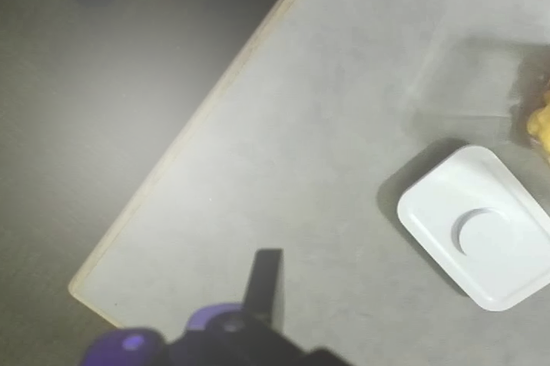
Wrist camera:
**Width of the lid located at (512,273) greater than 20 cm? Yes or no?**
no

